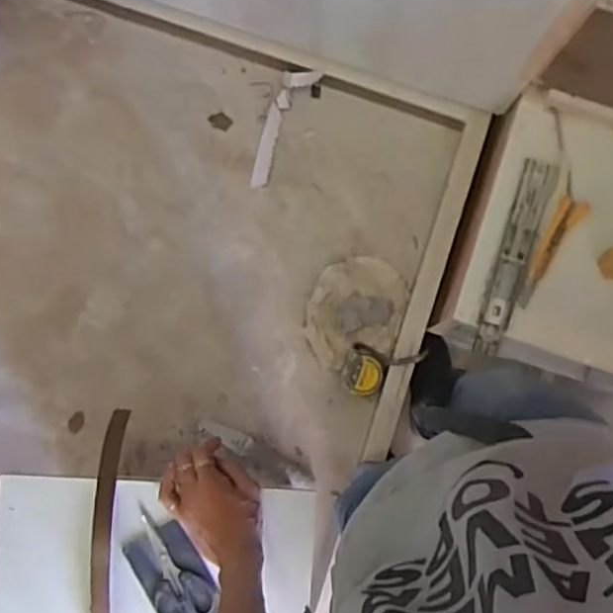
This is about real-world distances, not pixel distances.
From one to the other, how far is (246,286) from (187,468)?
0.438m

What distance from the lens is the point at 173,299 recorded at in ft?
3.600

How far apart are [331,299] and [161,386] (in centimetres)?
30.7

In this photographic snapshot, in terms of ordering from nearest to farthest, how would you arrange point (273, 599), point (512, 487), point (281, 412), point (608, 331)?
point (512, 487)
point (273, 599)
point (608, 331)
point (281, 412)

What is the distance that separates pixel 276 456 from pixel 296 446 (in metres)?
0.037

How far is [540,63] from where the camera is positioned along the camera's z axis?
0.902 meters

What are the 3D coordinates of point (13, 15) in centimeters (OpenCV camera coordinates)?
(-46.5, -45.7, 113.6)

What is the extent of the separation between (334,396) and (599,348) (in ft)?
1.325

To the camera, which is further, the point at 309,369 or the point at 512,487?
the point at 309,369

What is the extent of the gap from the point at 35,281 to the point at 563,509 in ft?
2.969

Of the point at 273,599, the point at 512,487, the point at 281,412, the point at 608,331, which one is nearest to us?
the point at 512,487

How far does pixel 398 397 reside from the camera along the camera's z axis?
41.07 inches

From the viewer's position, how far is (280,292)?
1.097m

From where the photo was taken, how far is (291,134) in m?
1.120

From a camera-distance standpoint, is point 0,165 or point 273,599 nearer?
point 273,599

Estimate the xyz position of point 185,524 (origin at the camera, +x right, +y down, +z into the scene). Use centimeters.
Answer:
(-13.1, 23.8, 71.2)

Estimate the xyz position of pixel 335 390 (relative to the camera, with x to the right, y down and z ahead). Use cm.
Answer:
(4.7, 13.7, 107.9)

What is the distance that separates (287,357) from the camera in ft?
3.563

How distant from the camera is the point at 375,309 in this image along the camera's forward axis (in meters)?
1.083

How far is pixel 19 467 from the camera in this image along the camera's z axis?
1096 millimetres

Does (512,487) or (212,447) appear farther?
(212,447)

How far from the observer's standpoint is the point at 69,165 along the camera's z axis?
1.106 metres

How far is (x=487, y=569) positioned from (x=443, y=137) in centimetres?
89.9
